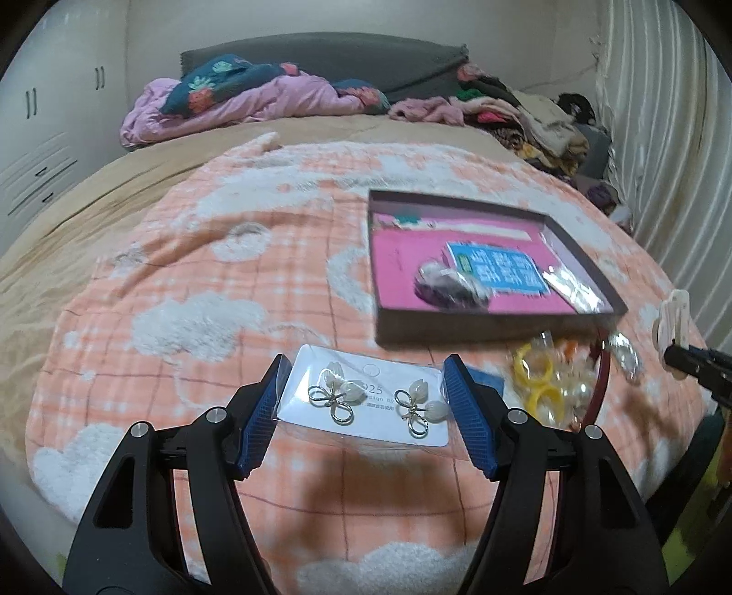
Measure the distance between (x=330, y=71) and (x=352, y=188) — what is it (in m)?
1.725

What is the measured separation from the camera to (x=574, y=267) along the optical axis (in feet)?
1.072

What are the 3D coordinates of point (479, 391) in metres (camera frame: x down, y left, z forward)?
(0.035, -0.040, 0.088)

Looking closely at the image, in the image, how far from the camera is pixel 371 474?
153mm

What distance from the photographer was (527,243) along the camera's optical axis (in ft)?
1.231

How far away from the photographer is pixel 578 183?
1.271 metres

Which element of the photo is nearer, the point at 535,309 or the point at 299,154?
the point at 535,309

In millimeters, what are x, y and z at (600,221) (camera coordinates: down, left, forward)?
(-177, -600, 514)

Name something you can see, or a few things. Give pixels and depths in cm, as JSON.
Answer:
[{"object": "blue card", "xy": [497, 268], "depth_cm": 31.0}]

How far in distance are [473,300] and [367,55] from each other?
6.841ft

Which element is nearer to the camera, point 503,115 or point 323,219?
point 323,219

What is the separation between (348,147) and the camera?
2.257 feet

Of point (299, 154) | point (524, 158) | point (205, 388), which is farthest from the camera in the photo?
point (524, 158)

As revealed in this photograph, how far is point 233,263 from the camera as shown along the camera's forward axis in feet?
0.963

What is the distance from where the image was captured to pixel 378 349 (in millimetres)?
222

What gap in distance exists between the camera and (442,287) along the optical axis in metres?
0.249

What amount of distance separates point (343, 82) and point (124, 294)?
5.167ft

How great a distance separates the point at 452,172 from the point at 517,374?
553 millimetres
